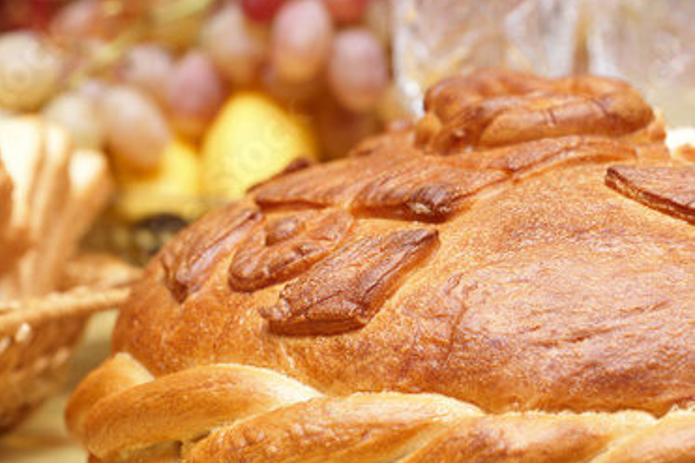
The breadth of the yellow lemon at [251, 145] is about 0.047 m.
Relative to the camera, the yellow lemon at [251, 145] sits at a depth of 0.652 m.
